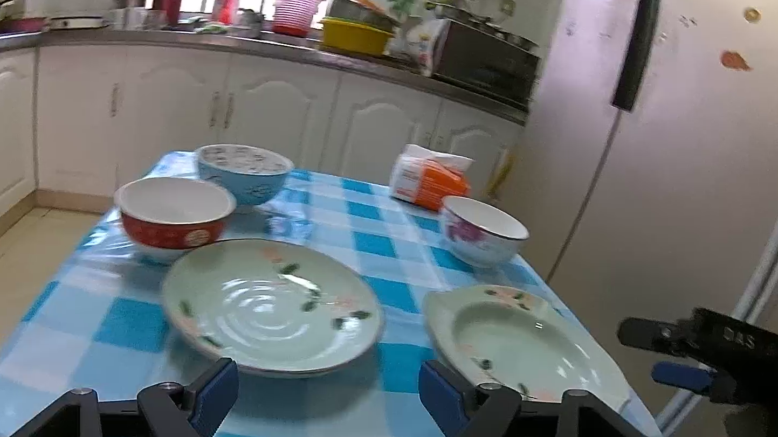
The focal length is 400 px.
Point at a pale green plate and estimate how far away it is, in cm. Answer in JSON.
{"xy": [281, 309], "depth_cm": 30.8}
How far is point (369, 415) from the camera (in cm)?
24.2
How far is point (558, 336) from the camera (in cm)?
32.8
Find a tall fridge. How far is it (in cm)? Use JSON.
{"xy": [644, 185], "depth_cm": 59.9}
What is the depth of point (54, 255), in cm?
110.2
